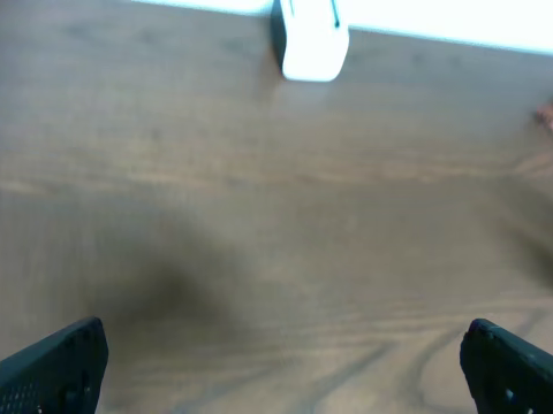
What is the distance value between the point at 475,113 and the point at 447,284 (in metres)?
0.340

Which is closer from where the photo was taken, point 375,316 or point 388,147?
point 375,316

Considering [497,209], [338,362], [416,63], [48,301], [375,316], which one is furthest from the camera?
[416,63]

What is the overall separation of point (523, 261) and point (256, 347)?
13.16 inches

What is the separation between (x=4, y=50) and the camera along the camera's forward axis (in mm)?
423

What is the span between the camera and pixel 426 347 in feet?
1.108

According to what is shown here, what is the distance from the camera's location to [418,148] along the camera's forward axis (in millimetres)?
503

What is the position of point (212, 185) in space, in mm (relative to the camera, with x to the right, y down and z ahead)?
(-65, -22, 384)

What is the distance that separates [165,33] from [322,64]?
0.219m

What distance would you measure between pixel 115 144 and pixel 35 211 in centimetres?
10.1

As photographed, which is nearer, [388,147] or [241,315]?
[241,315]

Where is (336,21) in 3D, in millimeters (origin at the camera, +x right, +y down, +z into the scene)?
(81, -250, 500)

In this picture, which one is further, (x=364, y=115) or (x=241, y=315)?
(x=364, y=115)

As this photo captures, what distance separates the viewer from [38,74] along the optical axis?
41.5cm

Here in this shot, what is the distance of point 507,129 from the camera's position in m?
0.587

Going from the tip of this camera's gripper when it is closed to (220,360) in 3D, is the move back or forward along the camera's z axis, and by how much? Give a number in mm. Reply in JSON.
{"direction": "forward", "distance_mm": 195}

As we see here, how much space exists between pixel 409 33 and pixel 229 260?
591 millimetres

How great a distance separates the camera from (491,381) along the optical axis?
3.25 inches

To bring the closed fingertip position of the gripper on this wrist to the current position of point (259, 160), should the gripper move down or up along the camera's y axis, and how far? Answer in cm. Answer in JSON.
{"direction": "up", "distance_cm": 8.6}

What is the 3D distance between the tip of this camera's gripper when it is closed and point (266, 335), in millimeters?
227

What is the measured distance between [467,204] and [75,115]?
46.4cm

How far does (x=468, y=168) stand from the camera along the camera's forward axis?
1.654 feet

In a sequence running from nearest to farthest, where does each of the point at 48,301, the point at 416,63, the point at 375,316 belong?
the point at 48,301 → the point at 375,316 → the point at 416,63

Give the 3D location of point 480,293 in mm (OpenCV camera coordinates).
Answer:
(215, 92, 388)

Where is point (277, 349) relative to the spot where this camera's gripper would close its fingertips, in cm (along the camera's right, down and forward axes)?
(0.0, 8.3, 21.0)

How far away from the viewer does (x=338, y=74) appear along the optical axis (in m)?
0.558

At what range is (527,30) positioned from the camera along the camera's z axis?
2.462 feet
